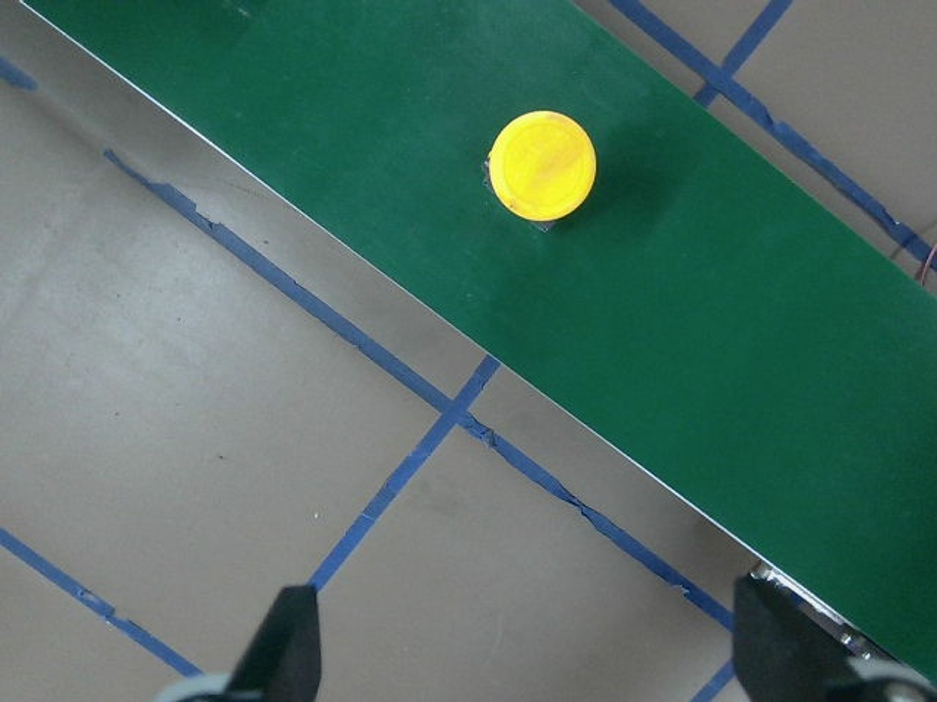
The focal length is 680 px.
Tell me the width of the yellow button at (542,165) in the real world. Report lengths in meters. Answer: 0.044 m
